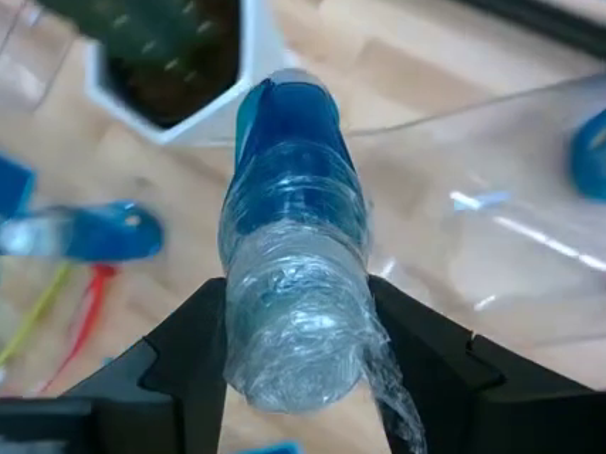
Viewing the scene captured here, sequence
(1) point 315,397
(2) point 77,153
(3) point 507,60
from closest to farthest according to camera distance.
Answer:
1. (1) point 315,397
2. (3) point 507,60
3. (2) point 77,153

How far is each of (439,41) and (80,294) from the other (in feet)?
1.444

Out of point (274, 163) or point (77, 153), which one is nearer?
point (274, 163)

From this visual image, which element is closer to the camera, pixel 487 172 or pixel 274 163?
pixel 274 163

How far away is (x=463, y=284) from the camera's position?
412 mm

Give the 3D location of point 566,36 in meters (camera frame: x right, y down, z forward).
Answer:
(0.206, -0.150, 0.379)

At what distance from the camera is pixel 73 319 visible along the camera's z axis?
1.618 feet

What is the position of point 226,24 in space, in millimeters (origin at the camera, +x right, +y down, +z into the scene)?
(-53, -138, 310)

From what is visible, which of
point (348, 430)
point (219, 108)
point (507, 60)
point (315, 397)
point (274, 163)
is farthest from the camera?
point (348, 430)

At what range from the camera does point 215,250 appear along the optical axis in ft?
1.501

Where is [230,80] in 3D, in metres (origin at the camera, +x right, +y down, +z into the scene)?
(-0.050, -0.100, 0.310)

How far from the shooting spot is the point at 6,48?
0.501 metres

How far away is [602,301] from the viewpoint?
39.2cm

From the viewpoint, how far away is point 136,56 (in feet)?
0.887

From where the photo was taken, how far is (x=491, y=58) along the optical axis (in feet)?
1.315

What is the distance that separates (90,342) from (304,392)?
476mm

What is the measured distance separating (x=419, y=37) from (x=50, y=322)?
0.483 meters

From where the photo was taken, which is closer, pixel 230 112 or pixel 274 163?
pixel 274 163

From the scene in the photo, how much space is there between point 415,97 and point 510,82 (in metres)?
0.076

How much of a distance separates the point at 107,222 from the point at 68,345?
0.191m

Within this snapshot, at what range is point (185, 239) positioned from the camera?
46.3 centimetres

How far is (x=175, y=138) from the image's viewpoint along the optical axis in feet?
1.036

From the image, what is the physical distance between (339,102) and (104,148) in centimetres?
25.4
